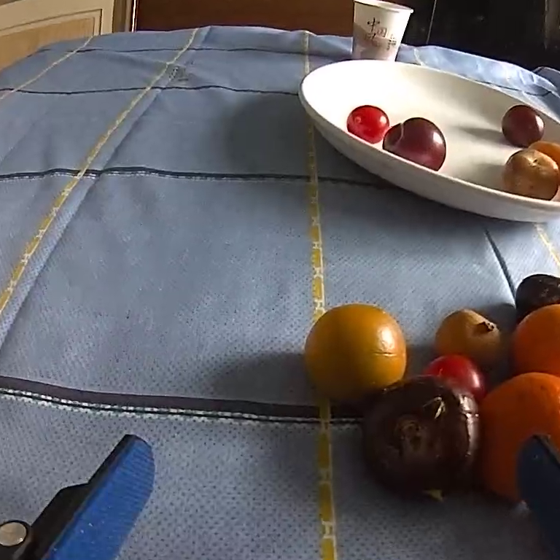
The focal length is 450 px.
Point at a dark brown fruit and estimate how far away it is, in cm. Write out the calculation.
Pixel: (420, 432)
Endpoints: (420, 377), (420, 493)
Span in pixels = 493 − 377 = 116 px
Real span ≈ 3.8 cm
Distance = focal length × real span / span in pixels = 450 × 3.8 / 116 = 14.7 cm
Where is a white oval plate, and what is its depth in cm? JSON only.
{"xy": [469, 109], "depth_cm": 40.1}
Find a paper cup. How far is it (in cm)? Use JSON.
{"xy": [379, 24], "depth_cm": 44.3}
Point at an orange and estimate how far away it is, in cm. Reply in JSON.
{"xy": [558, 340], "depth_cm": 16.0}
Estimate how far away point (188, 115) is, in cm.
32.5
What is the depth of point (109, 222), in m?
0.225
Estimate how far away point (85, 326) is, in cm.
17.6
